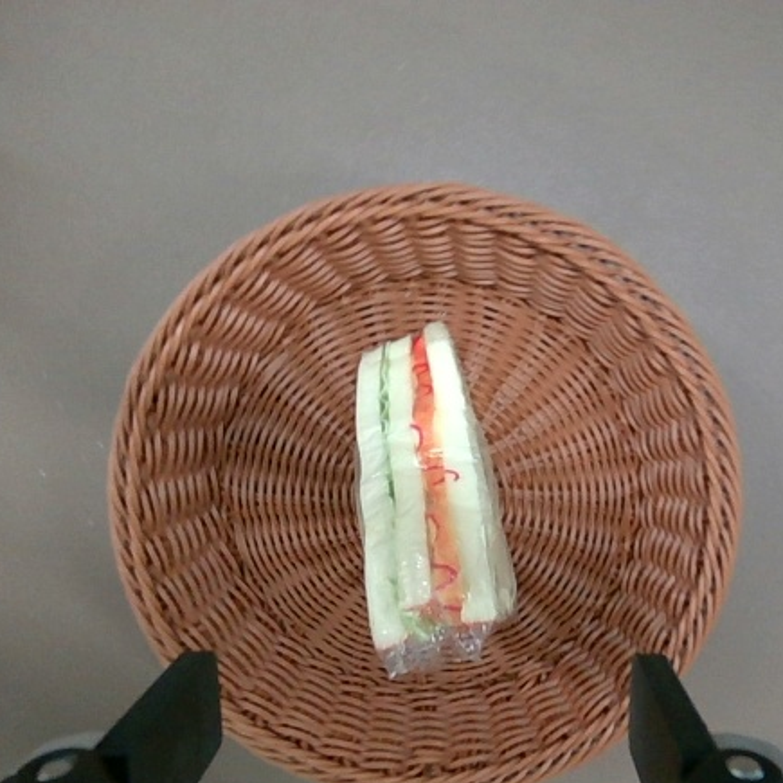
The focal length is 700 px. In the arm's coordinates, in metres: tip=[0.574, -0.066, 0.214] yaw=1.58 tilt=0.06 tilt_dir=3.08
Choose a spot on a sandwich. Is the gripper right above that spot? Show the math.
Sandwich: at (427, 503)
Where the gripper would land: (446, 553)
Offset right in the image ≈ -0.008 m
Offset up in the image ≈ 0.017 m
Image right, in the arm's axes = (cos(yaw), sin(yaw)) = (cos(1.58), sin(1.58)) = (-0.009, 1.000)
Image up, in the arm's axes = (-sin(yaw), cos(yaw)) = (-1.000, -0.009)
Move = offset right × image right + offset up × image up = -0.008 × (-0.009, 1.000) + 0.017 × (-1.000, -0.009) = (-0.017, -0.008) m
Goal = tip + move = (0.574, -0.066) + (-0.017, -0.008) = (0.557, -0.074) m
Length of the move = √((-0.017)² + (-0.008)²) = 0.019 m
Lined up (within 0.02 m)? 0.019 < 0.02, so yes
